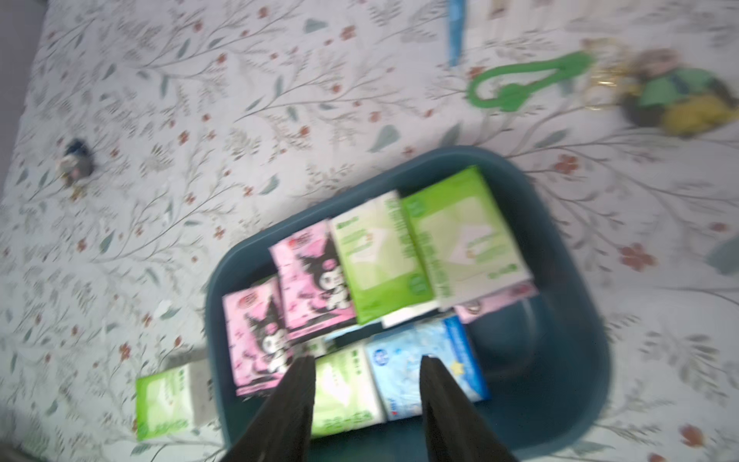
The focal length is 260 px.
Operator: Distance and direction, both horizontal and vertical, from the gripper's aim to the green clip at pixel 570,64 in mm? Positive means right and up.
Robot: 164, 104
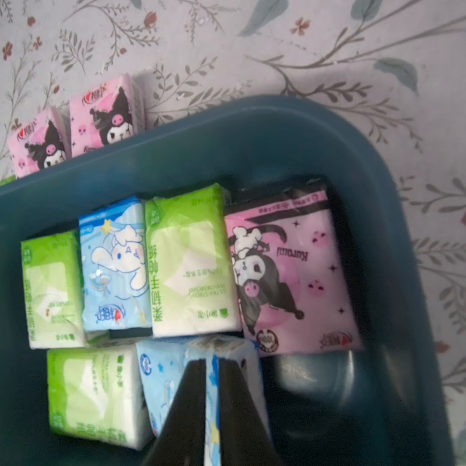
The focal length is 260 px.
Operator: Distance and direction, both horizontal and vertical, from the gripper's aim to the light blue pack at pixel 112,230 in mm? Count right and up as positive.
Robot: -63, 14
